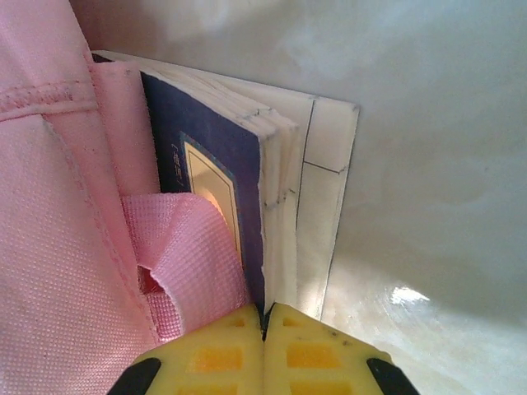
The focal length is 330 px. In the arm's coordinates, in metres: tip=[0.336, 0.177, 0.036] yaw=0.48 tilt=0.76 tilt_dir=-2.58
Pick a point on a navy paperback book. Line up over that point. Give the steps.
Navy paperback book: pixel (214, 164)
Where the gripper would land: (301, 292)
Offset right in the picture: about -0.023 m
Offset up in the picture: about 0.041 m
Picture right, in the arm's axes = (cos(yaw), sin(yaw)) = (cos(0.48), sin(0.48)) = (0.887, 0.462)
Picture up, in the arm's axes = (-sin(yaw), cos(yaw)) = (-0.462, 0.887)
Move = offset right * picture right + offset up * picture up = -0.023 * (0.887, 0.462) + 0.041 * (-0.462, 0.887) = (-0.039, 0.026) m
Target = tip + move = (0.336, 0.177) + (-0.039, 0.026) = (0.297, 0.203) m
Length of the move = sqrt((-0.039)^2 + 0.026^2) = 0.047 m
Already lined up (within 0.02 m)? 0.047 >= 0.02, so no
